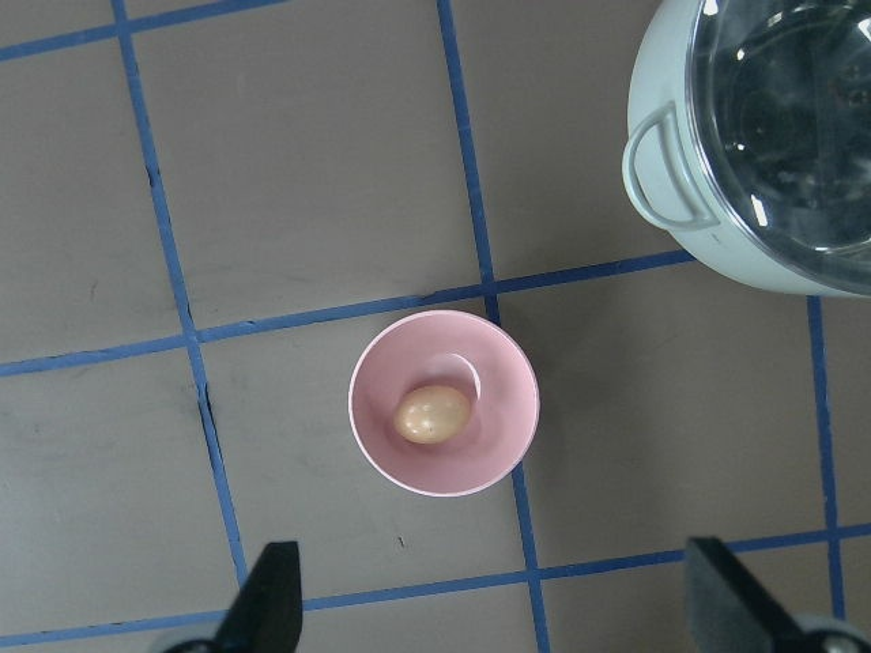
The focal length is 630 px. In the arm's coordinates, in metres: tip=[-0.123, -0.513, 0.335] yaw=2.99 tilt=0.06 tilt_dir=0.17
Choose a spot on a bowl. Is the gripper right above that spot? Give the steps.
Bowl: pixel (496, 442)
Where the gripper would land: (480, 352)
Gap right in the picture ≈ 0.011 m
Gap up in the picture ≈ -0.067 m
Picture right, in the arm's axes = (cos(yaw), sin(yaw)) = (cos(2.99), sin(2.99)) = (-0.989, 0.151)
Picture up, in the arm's axes = (-sin(yaw), cos(yaw)) = (-0.151, -0.989)
Move = gap right × picture right + gap up × picture up = 0.011 × (-0.989, 0.151) + (-0.067) × (-0.151, -0.989) = (-0.001, 0.068) m
Target = tip + move = (-0.123, -0.513) + (-0.001, 0.068) = (-0.124, -0.445) m
Length of the move = √((-0.001)² + 0.068²) = 0.068 m
Lined up (within 0.02 m)? 0.068 ≥ 0.02, so no
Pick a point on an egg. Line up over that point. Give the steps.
Egg: pixel (433, 414)
Where the gripper would land: (480, 352)
Gap right in the picture ≈ -0.035 m
Gap up in the picture ≈ -0.043 m
Picture right, in the arm's axes = (cos(yaw), sin(yaw)) = (cos(2.99), sin(2.99)) = (-0.989, 0.151)
Picture up, in the arm's axes = (-sin(yaw), cos(yaw)) = (-0.151, -0.989)
Move = gap right × picture right + gap up × picture up = -0.035 × (-0.989, 0.151) + (-0.043) × (-0.151, -0.989) = (0.041, 0.037) m
Target = tip + move = (-0.123, -0.513) + (0.041, 0.037) = (-0.082, -0.476) m
Length of the move = √(0.041² + 0.037²) = 0.055 m
Lined up before moving (within 0.02 m)? 0.055 ≥ 0.02, so no
